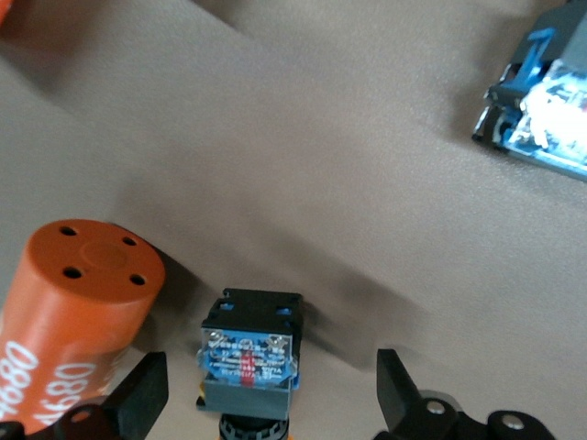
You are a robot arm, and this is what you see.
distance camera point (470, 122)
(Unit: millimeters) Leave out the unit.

118

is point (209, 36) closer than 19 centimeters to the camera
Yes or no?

yes

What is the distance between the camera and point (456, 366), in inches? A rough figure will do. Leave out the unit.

6

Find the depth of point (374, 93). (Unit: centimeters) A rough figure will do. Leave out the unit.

12

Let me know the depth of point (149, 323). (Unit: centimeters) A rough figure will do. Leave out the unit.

16

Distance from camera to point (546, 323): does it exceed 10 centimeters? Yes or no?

yes

